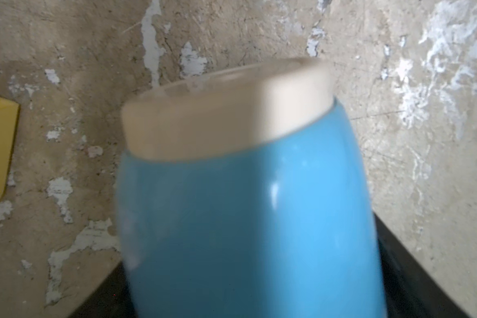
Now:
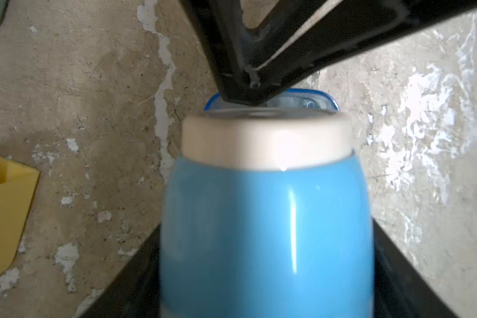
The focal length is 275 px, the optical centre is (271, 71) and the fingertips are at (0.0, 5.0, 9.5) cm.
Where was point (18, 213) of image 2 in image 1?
[0, 147]
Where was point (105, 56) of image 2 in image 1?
out of view
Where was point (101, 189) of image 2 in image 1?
[89, 123]
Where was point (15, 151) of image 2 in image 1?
out of view
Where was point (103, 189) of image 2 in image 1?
[91, 124]
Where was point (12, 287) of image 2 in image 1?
[7, 218]
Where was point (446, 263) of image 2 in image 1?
[453, 199]
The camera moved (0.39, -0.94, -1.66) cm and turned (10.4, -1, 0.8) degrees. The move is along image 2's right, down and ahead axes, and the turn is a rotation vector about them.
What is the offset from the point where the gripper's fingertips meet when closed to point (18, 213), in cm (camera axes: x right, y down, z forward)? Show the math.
Same point in image 1: (0, 147)
Lens distortion: small
Corrected for the turn = (0, 147) rotated by (-10.4, 1, -0.8) degrees = (-8, 206)
Shift in x = -8 - 18 = -26 px
Pixels from centre = -8 - 271 = -279 px
Depth = (focal length * move right - pixels from centre * move ahead) / shift = (275 * 0.39 - (-279) * (-1.66)) / (-26) = (107.25 - 463.14) / (-26) = -355.89 / (-26) = 13.7 cm
Right of the camera ~ -12.7 cm
Down from the camera ~ 6.7 cm
Offset = (right, down, depth) - fingertips = (-12.7, 6.7, 13.7) - (0.0, 5.0, 9.5) = (-12.7, 1.7, 4.2) cm
Between the fingers? no
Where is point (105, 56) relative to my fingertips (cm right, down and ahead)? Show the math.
Same point in image 1: out of view, so can't triangulate
Estimated depth ~ 15.0 cm
Right of the camera = (x - centre x) * depth / focal length = (105 - 271) * 15.0 / 275 = -9.1 cm
Down from the camera = (y - centre y) * depth / focal length = (56 - 71) * 15.0 / 275 = -0.8 cm
Offset = (right, down, depth) - fingertips = (-9.1, -0.8, 15.0) - (0.0, 5.0, 9.5) = (-9.1, -5.8, 5.5) cm
Between the fingers? no
